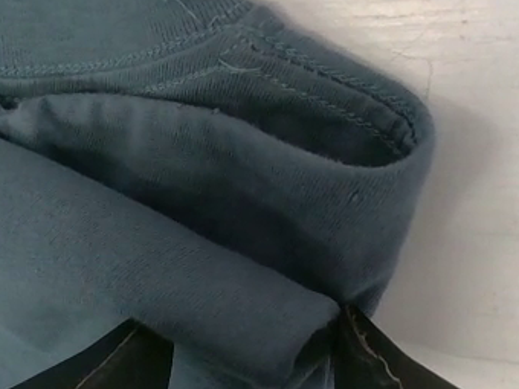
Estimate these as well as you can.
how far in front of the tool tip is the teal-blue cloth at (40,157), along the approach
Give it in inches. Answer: 1.0 inches from the fingertips.
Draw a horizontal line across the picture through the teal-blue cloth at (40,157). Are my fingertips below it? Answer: Yes.
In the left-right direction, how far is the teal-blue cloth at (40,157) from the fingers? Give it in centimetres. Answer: Something like 5.0 centimetres left.
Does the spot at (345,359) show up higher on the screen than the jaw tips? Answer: No.
